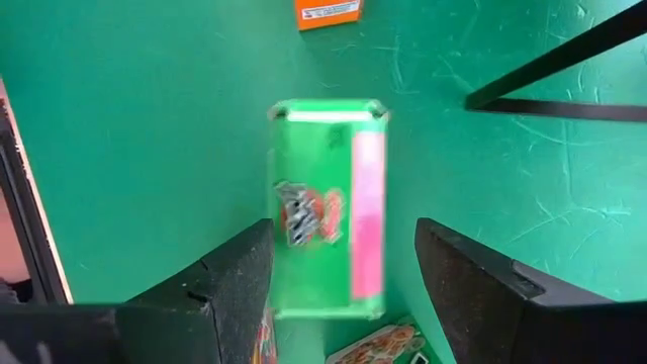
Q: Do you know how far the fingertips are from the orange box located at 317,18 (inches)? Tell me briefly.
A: The separation between the fingertips and the orange box located at 317,18 measures 6.3 inches.
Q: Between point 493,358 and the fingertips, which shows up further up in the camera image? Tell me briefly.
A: In the camera image, the fingertips appear further up.
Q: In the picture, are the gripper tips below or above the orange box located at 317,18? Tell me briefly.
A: The gripper tips appear below the orange box located at 317,18 in the picture.
